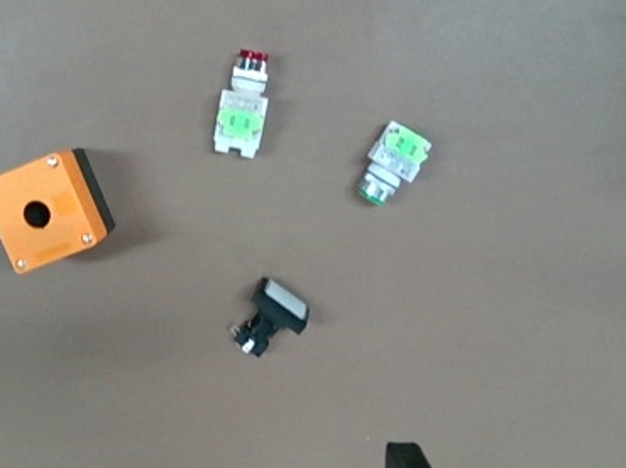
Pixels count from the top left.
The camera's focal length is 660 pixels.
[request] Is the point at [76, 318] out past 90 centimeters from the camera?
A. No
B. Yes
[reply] A. No
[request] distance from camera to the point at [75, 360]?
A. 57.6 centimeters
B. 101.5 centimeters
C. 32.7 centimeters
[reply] A. 57.6 centimeters
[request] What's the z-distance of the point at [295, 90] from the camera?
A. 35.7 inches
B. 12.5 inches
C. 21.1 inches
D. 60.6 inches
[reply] C. 21.1 inches
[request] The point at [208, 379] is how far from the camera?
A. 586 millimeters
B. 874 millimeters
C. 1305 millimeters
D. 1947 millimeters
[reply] A. 586 millimeters
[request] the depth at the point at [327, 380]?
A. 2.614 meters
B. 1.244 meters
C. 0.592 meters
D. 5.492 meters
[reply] C. 0.592 meters
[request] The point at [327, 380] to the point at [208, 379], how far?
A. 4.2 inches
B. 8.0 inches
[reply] A. 4.2 inches
